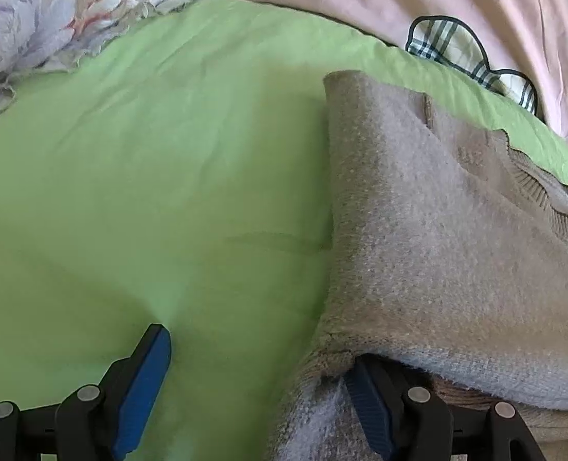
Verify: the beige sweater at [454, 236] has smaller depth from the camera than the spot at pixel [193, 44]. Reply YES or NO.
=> YES.
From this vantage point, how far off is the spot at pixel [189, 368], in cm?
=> ~10.3 centimeters.
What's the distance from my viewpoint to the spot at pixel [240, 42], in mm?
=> ~236 millimeters.
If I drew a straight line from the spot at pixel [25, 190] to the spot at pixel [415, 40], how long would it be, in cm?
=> ~39.2 centimeters.
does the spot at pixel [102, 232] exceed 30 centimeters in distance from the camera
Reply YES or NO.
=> NO.
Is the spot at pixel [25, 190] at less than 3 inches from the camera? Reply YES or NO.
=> NO.
